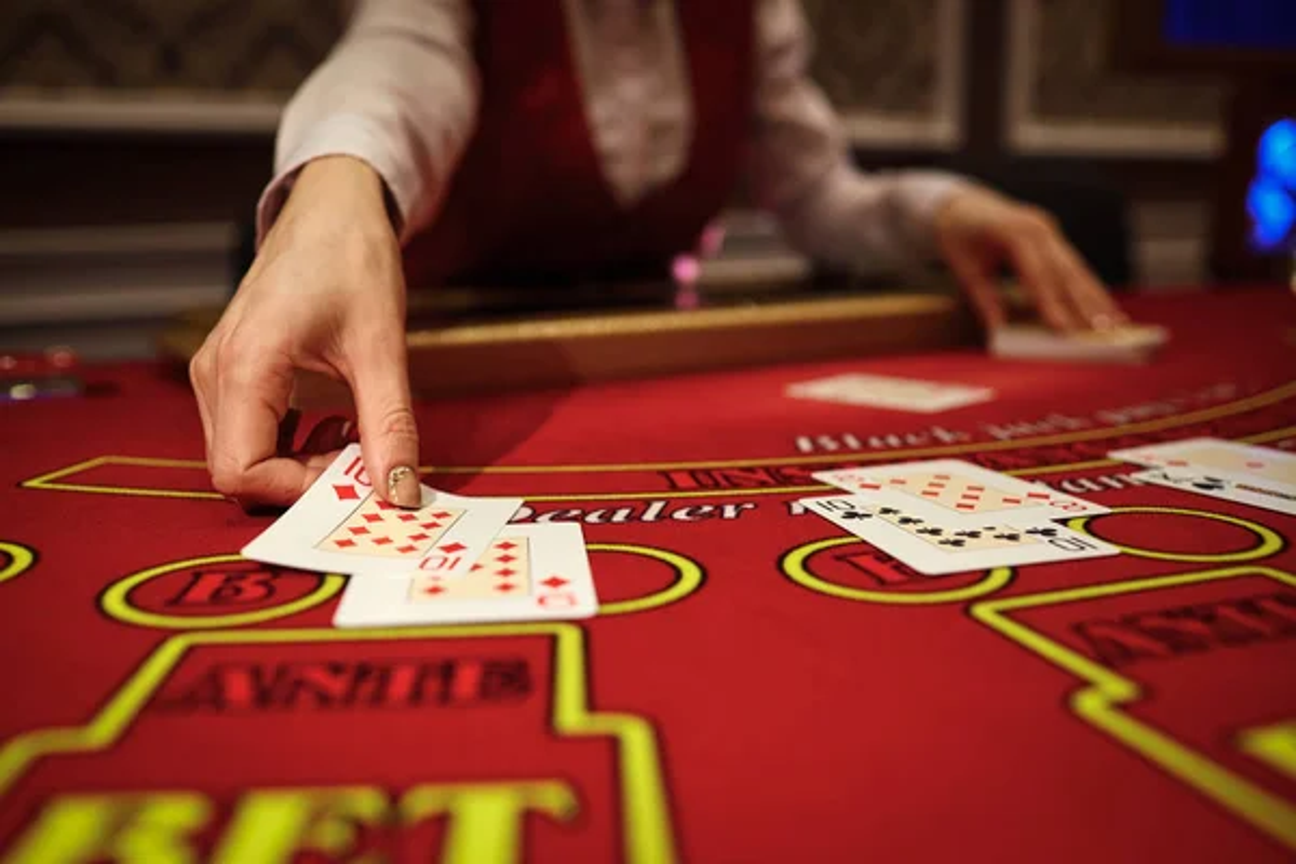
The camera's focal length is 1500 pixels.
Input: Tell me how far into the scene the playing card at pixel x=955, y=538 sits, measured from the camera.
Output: about 18.2 in
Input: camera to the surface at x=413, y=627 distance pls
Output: about 16.0 in
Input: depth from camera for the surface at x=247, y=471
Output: about 19.4 in
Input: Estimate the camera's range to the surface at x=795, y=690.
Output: about 14.8 in
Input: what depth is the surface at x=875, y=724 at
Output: about 14.2 in
